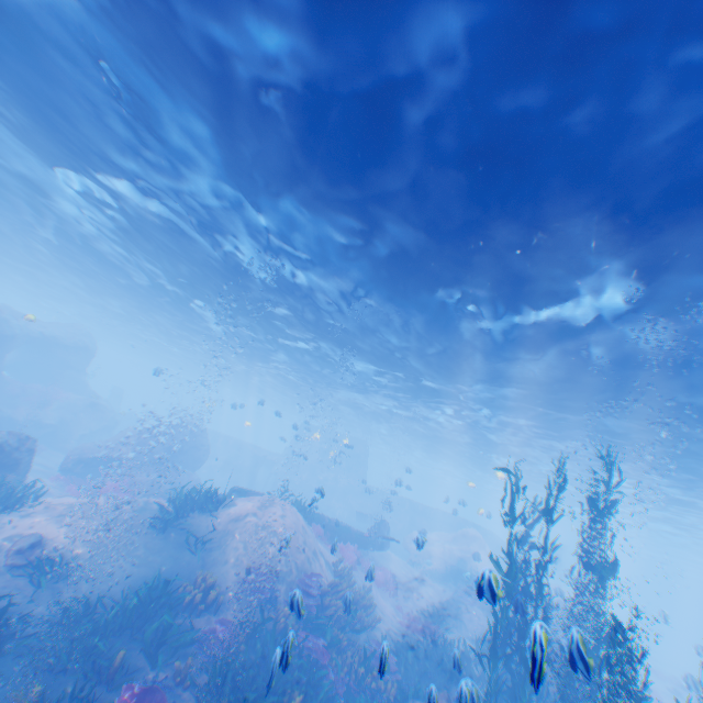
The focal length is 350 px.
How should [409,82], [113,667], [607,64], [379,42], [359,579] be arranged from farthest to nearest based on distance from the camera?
[359,579], [113,667], [409,82], [379,42], [607,64]

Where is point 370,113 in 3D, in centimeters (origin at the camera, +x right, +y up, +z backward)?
(42, 519, -768)

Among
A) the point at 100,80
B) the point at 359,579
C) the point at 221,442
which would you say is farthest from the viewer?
the point at 221,442

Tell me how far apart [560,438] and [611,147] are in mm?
20569

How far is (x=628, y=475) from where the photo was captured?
81.0 feet

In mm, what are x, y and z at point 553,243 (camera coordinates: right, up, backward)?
(5219, 2802, -9102)

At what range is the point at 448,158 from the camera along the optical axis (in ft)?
26.2

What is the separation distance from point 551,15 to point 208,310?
22.8m

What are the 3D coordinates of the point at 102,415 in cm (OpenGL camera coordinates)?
(-2222, -574, -3139)

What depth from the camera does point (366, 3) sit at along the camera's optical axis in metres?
5.98

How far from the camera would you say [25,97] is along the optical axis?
1104cm

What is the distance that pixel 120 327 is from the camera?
137 ft

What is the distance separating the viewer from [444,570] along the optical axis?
1072 inches

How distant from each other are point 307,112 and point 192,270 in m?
13.1

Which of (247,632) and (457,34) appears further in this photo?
(247,632)

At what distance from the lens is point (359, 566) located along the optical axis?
2031 centimetres

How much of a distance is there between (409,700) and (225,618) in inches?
227

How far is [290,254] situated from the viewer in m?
14.0

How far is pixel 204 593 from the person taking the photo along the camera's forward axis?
10781 mm

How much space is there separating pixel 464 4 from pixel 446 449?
3898cm

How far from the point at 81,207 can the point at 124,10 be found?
12.0 meters

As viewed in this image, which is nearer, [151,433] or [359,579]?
[359,579]

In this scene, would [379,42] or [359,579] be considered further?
[359,579]
